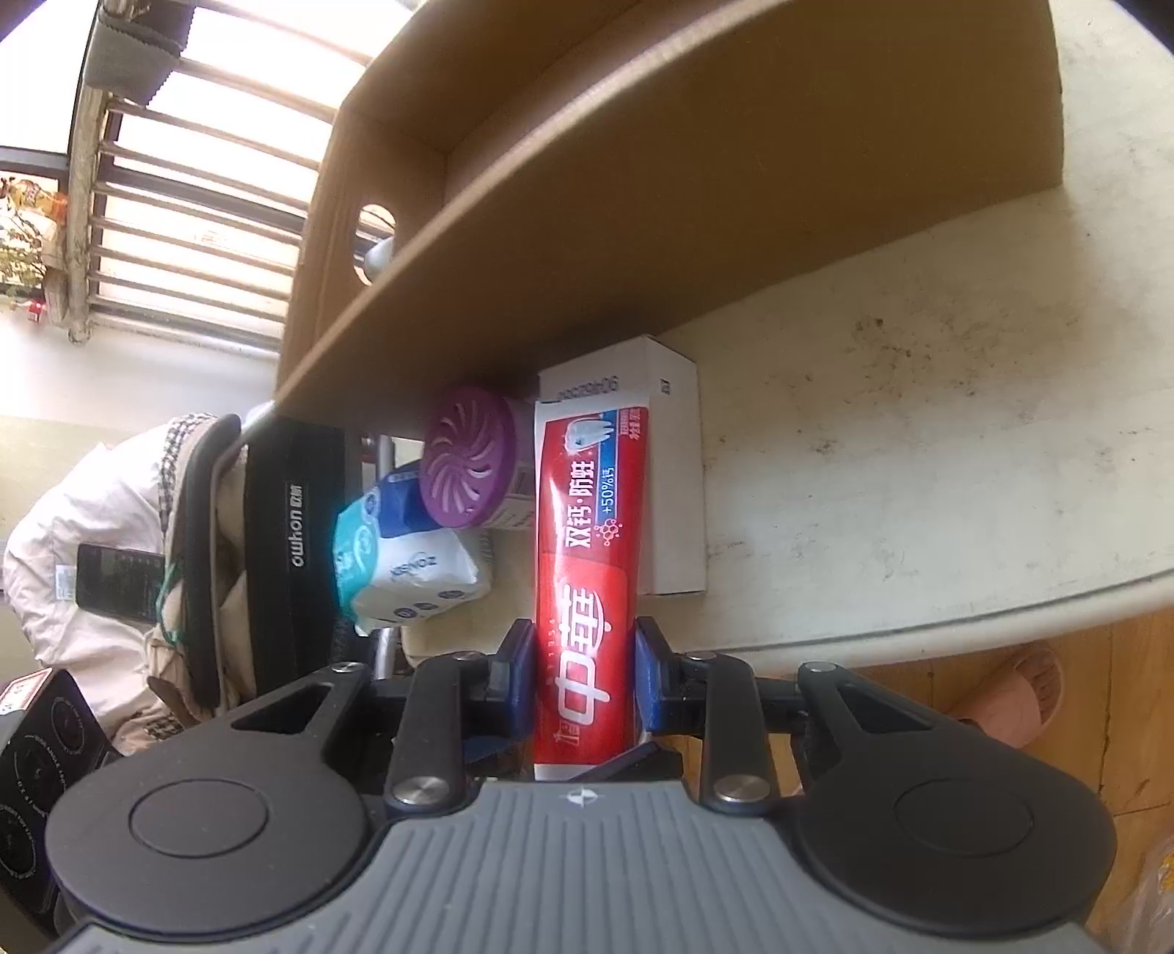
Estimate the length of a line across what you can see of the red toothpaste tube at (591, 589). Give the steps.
Actual size ≈ 2.6 cm
Opposite edges: (536, 589), (635, 590)
Apparent size = sqrt((635 - 536)^2 + (590 - 589)^2) = 99 px
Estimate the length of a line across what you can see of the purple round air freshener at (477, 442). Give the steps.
Actual size ≈ 6.3 cm
Opposite edges: (477, 387), (477, 526)
Apparent size = 526 - 387 = 139 px
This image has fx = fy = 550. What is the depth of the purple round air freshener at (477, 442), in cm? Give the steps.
Depth = focal length * actual size / apparent size = 550 * 6.3 / 139 = 24.9 cm
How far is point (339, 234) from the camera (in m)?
0.308
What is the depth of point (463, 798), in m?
0.056
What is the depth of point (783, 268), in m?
0.186
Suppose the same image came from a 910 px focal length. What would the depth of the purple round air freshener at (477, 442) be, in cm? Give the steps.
Depth = focal length * actual size / apparent size = 910 * 6.3 / 139 = 41.2 cm
